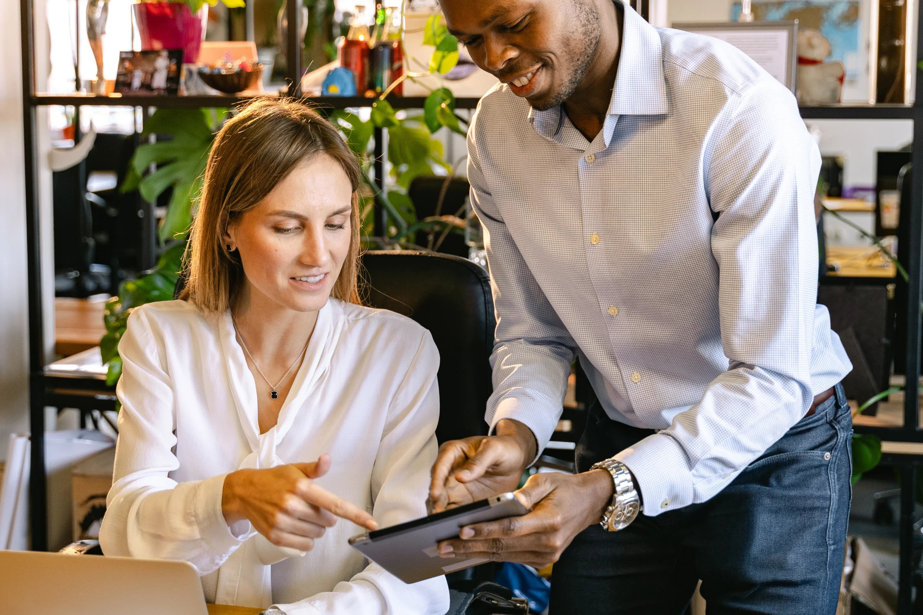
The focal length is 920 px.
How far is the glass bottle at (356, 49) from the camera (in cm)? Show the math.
Edge pixels: (359, 4), (358, 95)
Actual size ~ 23.8 cm
Size in pixels = sqrt((359 - 358)**2 + (95 - 4)**2) = 91 px
Depth = focal length * actual size / size in pixels = 920 * 23.8 / 91 = 240.6 cm
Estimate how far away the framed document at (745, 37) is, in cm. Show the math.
Edge pixels: (671, 24), (798, 25)
Actual size ~ 28.8 cm
Size in pixels = sqrt((798 - 671)**2 + (25 - 24)**2) = 127 px
Depth = focal length * actual size / size in pixels = 920 * 28.8 / 127 = 208.6 cm
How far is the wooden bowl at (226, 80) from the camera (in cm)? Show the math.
Edge pixels: (198, 73), (262, 70)
Actual size ~ 17.0 cm
Size in pixels = sqrt((262 - 198)**2 + (73 - 70)**2) = 64 px
Depth = focal length * actual size / size in pixels = 920 * 17.0 / 64 = 244.4 cm
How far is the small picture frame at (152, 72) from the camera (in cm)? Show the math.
Edge pixels: (117, 72), (181, 72)
Actual size ~ 17.3 cm
Size in pixels = 181 - 117 = 64 px
Depth = focal length * actual size / size in pixels = 920 * 17.3 / 64 = 248.7 cm
